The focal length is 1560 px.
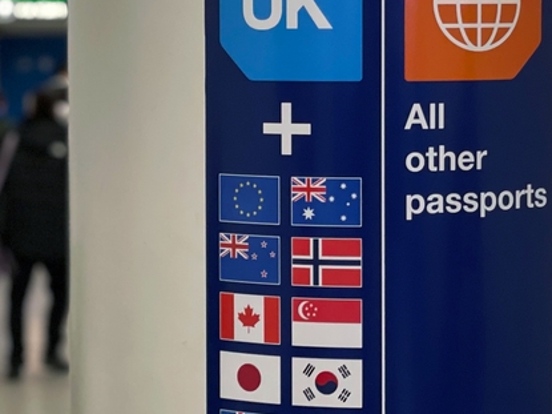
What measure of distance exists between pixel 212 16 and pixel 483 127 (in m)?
0.47

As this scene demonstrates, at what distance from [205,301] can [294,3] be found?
52cm

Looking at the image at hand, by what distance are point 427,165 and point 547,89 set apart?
0.81 ft

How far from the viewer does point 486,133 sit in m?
2.49

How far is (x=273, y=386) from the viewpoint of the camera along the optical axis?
256 centimetres

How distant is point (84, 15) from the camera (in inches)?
106

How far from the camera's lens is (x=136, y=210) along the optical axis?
2645mm

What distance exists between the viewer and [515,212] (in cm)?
253

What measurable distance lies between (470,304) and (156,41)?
67 cm

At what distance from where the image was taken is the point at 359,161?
2458mm

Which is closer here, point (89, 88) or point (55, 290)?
point (89, 88)

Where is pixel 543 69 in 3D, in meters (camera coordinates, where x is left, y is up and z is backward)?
(-0.44, 0.22, -2.53)

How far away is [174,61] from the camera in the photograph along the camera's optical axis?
2.56 metres

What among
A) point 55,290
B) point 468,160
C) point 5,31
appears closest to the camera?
point 468,160

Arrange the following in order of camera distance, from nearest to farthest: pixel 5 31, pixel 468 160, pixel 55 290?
pixel 468 160 → pixel 55 290 → pixel 5 31

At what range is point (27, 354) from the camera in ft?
38.8

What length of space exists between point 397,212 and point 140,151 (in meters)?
0.46

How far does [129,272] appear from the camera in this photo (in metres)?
2.66

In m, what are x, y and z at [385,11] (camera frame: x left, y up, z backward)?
(-0.17, 0.30, -2.42)

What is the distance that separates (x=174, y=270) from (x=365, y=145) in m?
0.40

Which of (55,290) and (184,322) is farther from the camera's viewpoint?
(55,290)

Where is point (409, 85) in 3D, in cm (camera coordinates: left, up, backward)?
(-21, 19, -245)
